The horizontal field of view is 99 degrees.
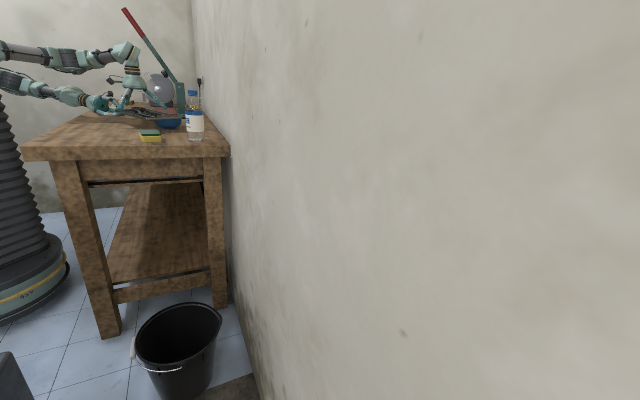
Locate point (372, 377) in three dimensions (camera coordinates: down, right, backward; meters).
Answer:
(0.225, 0.067, -0.346)

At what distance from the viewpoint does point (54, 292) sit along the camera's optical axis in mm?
1365

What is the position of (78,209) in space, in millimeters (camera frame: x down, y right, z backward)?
(34, -872, -987)

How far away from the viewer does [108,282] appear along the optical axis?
115.0 cm

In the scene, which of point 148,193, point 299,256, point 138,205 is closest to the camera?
point 299,256

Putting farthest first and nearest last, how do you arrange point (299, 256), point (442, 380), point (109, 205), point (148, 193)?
point (109, 205) → point (148, 193) → point (299, 256) → point (442, 380)

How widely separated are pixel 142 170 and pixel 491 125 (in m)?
1.177

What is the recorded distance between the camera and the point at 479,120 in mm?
193

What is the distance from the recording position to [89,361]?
44.34 inches

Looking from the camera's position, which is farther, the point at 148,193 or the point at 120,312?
the point at 148,193

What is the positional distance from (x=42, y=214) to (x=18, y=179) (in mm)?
1256

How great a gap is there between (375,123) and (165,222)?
1782 mm

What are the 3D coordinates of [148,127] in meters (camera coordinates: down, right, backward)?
(-0.335, -0.793, -1.264)

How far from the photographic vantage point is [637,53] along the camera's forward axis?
12.5 centimetres

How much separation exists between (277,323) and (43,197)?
2478mm

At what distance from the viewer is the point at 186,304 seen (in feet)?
3.697

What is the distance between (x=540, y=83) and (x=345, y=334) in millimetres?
368

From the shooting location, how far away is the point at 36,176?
2047mm

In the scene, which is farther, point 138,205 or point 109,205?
point 109,205

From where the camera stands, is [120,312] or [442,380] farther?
[120,312]

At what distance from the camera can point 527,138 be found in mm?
168

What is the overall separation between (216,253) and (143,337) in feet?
1.375

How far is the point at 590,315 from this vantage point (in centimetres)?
14.9
